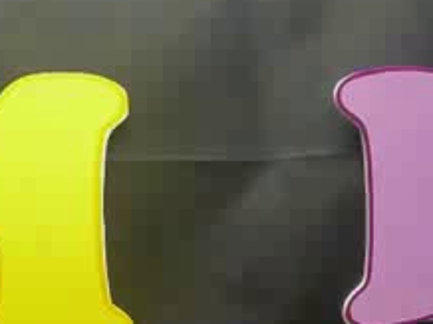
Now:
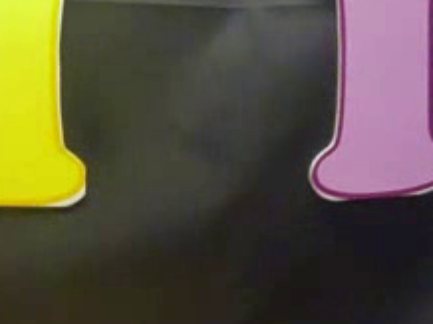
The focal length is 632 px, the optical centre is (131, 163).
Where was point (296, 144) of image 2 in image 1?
[329, 284]
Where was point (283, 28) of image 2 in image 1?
[314, 176]
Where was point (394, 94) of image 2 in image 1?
[417, 231]
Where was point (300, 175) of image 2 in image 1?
[333, 313]
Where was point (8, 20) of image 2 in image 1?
[51, 183]
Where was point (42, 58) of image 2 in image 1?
[86, 220]
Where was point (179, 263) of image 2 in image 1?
out of view
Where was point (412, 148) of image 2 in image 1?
out of view
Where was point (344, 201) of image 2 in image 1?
out of view
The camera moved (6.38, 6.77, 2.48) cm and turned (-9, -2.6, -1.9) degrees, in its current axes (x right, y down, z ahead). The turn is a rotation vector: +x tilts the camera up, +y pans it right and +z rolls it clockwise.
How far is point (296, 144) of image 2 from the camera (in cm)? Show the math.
Match in image 1: (329, 284)
Lens distortion: too large to triangulate
Depth ≈ 56.0 cm
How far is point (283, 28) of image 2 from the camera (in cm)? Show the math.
Match in image 1: (314, 176)
Lens distortion: too large to triangulate
Depth ≈ 55.6 cm
